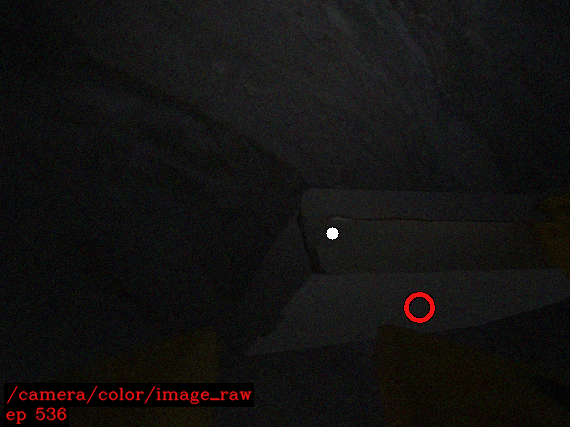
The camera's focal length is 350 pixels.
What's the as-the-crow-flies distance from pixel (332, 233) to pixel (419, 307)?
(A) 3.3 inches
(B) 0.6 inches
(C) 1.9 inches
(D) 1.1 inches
(A) 3.3 inches
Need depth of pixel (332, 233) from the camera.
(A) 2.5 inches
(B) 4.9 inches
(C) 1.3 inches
(B) 4.9 inches
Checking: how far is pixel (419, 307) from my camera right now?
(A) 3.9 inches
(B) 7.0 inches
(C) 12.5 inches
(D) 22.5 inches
(B) 7.0 inches
